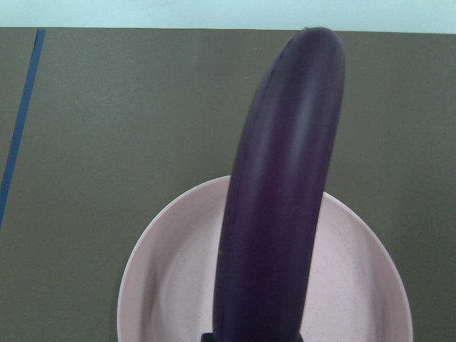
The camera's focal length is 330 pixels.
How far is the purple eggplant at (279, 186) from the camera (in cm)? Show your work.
True size ≈ 2.7 cm
Edges: (231, 178), (322, 194)
Size in the image = √((322 - 231)² + (194 - 178)²) = 92 px
Distance from the camera = focal length · true size / size in the image = 330 · 2.7 / 92 = 9.7 cm
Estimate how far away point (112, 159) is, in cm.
30.4
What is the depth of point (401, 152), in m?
0.254
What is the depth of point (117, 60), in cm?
31.9
